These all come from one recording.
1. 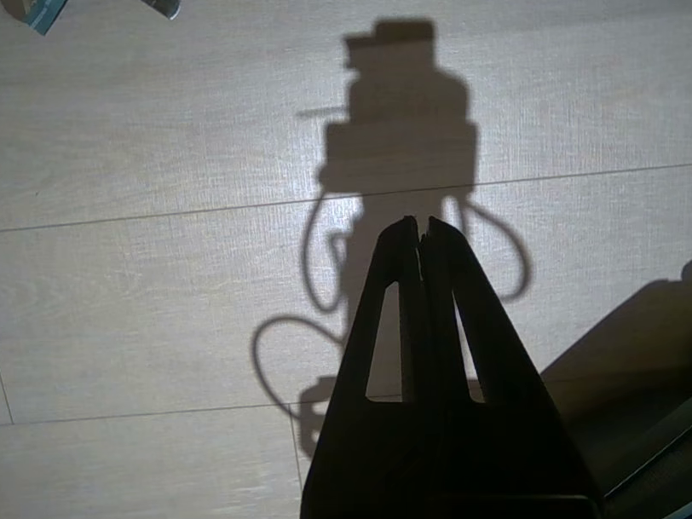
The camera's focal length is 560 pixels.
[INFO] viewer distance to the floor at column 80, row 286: 53.7 centimeters
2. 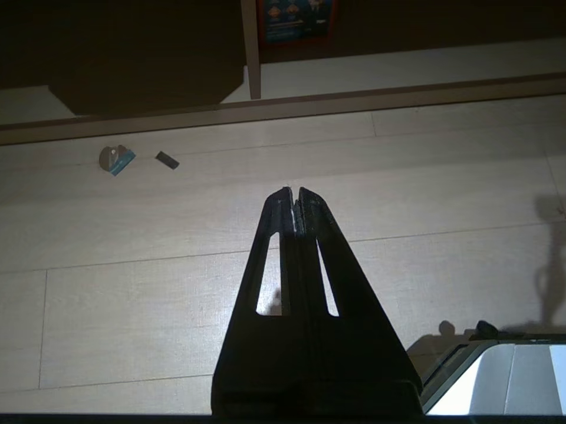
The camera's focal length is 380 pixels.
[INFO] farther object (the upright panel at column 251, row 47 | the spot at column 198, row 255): the spot at column 198, row 255
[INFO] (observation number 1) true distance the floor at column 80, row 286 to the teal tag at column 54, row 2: 25.1 centimeters
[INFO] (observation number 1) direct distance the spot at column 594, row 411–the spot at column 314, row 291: 29.9 centimeters
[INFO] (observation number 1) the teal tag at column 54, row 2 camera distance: 47.5 centimeters
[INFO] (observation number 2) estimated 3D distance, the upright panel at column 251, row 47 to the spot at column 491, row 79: 43.0 centimeters
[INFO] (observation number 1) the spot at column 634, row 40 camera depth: 45.4 centimeters
